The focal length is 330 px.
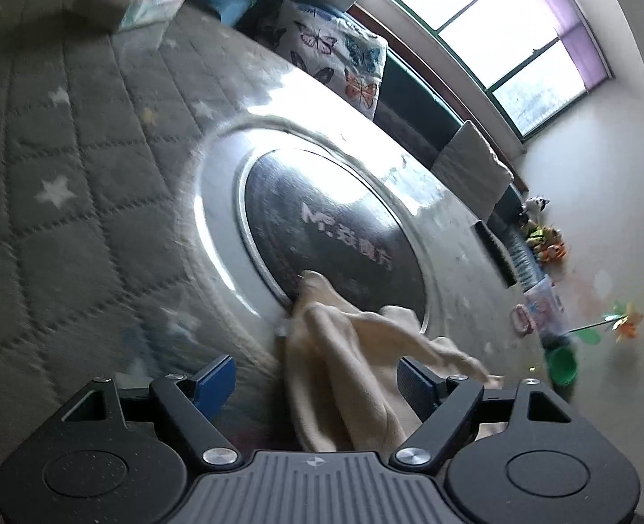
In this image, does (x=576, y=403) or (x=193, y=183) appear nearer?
(x=193, y=183)

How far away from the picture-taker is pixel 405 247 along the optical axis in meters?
0.386

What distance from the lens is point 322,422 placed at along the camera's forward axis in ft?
0.526

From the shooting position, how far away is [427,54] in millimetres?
2087

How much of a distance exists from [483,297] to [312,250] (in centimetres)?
35.3

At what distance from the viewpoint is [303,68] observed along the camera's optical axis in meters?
1.240

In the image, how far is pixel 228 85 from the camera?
321 millimetres

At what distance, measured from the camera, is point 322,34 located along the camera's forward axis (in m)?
1.257

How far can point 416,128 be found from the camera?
1.852 meters

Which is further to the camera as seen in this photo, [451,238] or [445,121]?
[445,121]

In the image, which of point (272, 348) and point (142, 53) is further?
point (142, 53)

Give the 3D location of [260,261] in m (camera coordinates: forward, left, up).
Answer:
(0.228, 0.043, 0.001)

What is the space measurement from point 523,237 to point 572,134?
1230 mm

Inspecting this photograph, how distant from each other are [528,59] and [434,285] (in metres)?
2.986

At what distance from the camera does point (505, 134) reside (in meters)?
2.546

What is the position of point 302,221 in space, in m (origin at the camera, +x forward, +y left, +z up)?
(0.282, 0.016, 0.034)

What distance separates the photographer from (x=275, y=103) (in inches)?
14.32

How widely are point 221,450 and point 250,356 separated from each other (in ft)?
0.402

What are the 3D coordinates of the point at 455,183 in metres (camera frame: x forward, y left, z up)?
(1.942, -0.842, 0.501)

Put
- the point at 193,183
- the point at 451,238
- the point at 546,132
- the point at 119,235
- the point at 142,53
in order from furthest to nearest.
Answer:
1. the point at 546,132
2. the point at 451,238
3. the point at 142,53
4. the point at 193,183
5. the point at 119,235

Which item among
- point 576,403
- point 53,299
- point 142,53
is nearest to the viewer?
point 53,299

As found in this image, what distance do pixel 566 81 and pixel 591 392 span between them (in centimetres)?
265.5

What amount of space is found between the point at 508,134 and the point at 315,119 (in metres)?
2.916
